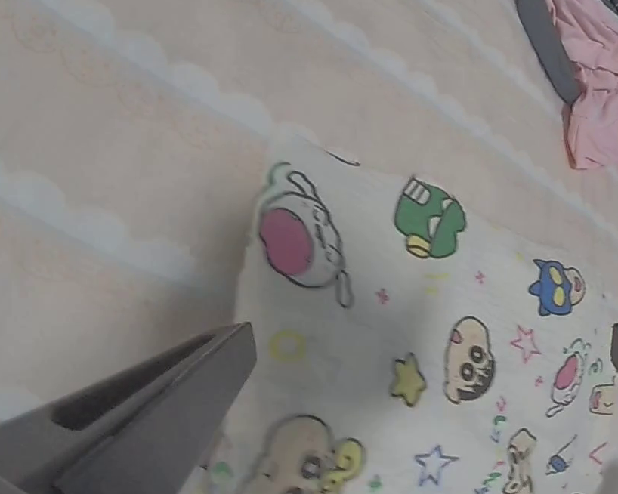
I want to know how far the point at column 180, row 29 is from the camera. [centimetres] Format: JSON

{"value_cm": 17.2}

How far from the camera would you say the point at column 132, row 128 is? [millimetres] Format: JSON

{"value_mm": 165}

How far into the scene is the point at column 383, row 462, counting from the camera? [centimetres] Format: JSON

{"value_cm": 16.8}

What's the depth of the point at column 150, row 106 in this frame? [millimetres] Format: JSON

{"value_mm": 168}

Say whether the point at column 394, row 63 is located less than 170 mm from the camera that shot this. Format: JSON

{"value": false}

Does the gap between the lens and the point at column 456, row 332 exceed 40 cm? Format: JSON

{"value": false}

